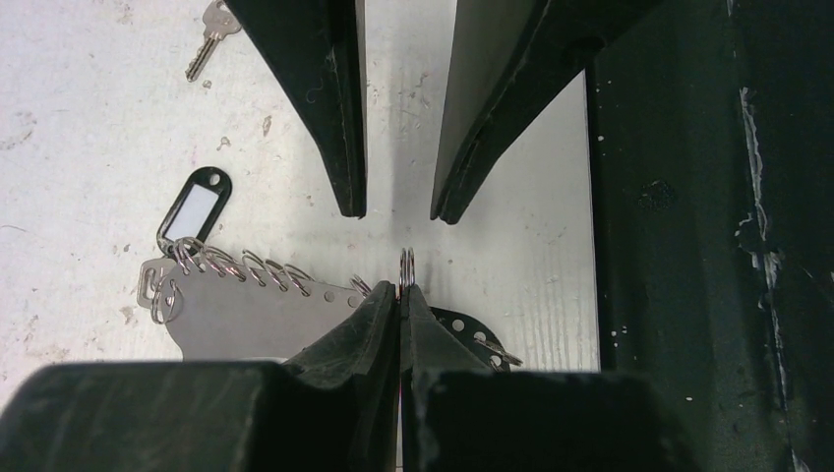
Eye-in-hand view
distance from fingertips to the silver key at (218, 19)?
19.4 cm.
